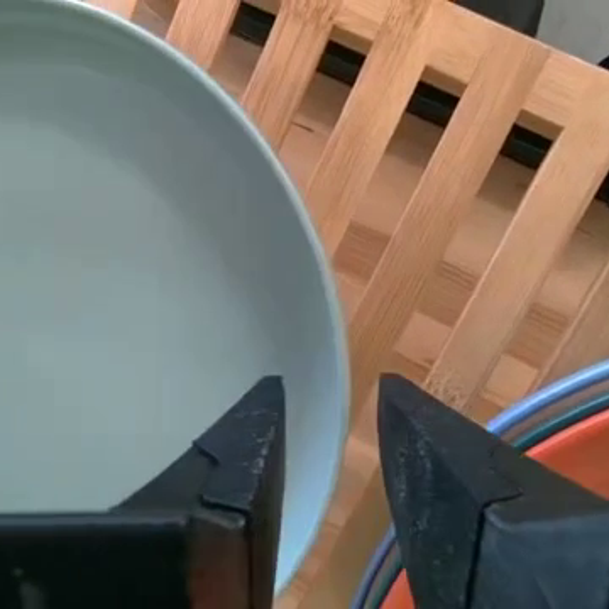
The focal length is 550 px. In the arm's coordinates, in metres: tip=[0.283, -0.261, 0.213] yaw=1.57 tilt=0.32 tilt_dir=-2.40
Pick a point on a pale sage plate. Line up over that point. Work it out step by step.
Pale sage plate: pixel (34, 269)
Where the gripper would land: (340, 381)
Gap right in the image: about -0.095 m
Gap up in the image: about 0.022 m
Image right, in the arm's axes = (cos(yaw), sin(yaw)) = (cos(1.57), sin(1.57)) = (0.001, 1.000)
Image up, in the arm's axes = (-sin(yaw), cos(yaw)) = (-1.000, 0.001)
Move = gap right * image right + gap up * image up = -0.095 * (0.001, 1.000) + 0.022 * (-1.000, 0.001) = (-0.022, -0.095) m
Target = tip + move = (0.283, -0.261) + (-0.022, -0.095) = (0.261, -0.356) m
Distance to move = sqrt((-0.022)^2 + (-0.095)^2) = 0.098 m
Lined up before moving (within 0.02 m)? 0.098 >= 0.02, so no
